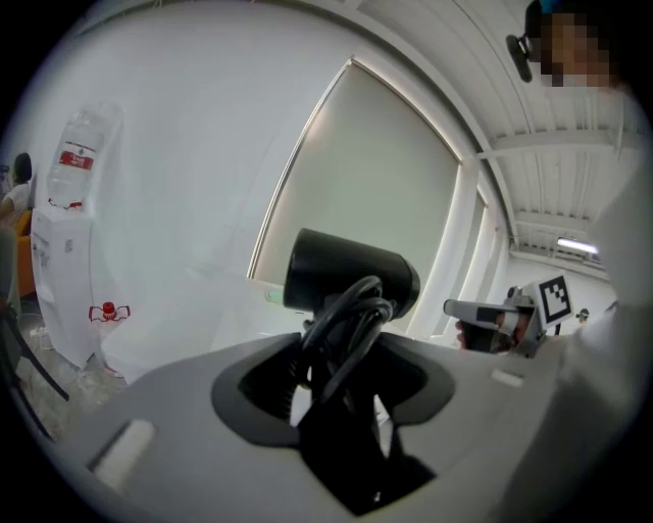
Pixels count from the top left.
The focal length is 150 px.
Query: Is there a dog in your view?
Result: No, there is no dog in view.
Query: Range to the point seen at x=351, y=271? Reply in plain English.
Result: Maybe 11.1 cm.
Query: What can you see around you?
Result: A black cylindrical device with cables, a large clear bottle, a frosted panel, a black-and-white square marker, a ceiling light and people.
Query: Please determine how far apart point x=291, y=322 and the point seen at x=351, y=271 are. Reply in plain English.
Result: The distance is about 44.7 cm.
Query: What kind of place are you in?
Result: You're in an indoor room with white walls and a white beamed ceiling.
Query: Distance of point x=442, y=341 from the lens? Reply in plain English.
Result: Roughly 153.5 cm from the viewpoint.
